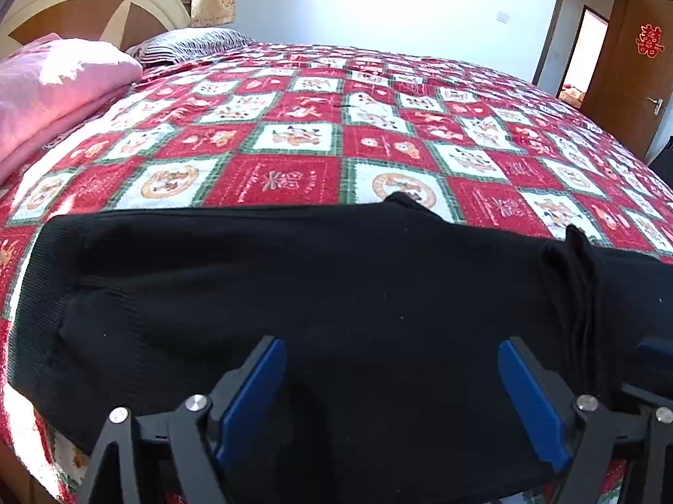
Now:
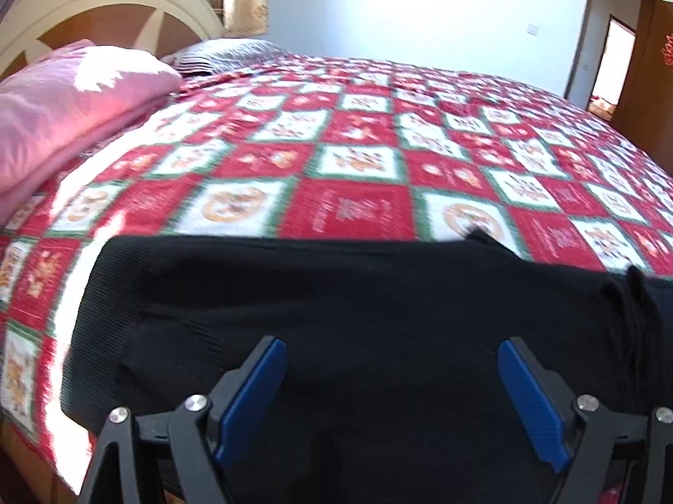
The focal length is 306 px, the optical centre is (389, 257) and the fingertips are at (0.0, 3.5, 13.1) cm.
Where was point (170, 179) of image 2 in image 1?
[117, 163]
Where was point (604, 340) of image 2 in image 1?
[547, 310]
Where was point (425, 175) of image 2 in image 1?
[361, 148]
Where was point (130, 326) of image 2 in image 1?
[65, 298]
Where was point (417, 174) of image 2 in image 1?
[353, 146]
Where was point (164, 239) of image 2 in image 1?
[99, 215]
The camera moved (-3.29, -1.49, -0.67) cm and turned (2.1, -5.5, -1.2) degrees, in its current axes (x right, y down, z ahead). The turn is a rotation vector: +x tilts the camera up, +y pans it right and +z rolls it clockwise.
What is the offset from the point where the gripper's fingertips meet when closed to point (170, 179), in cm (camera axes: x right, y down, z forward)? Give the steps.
Same point in image 1: (117, 163)
Lens distortion: too large to triangulate
Estimated depth: about 24.0 cm
Right of the camera: about -21.9 cm
Down from the camera: about -7.9 cm
Offset = (right, down, depth) - fingertips = (-21.9, -7.9, 24.0) - (0.0, 3.5, 13.1) = (-21.9, -11.4, 10.9) cm
If I closed now, would that point be between the fingertips? no
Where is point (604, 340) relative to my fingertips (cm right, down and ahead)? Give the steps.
Same point in image 1: (547, 310)
Lens distortion: too large to triangulate
Estimated depth: about 15.9 cm
Right of the camera: about 14.1 cm
Down from the camera: about 5.4 cm
Offset = (right, down, depth) - fingertips = (14.1, 5.4, 15.9) - (0.0, 3.5, 13.1) = (14.1, 1.9, 2.8) cm
If I closed now, would that point be between the fingertips? no
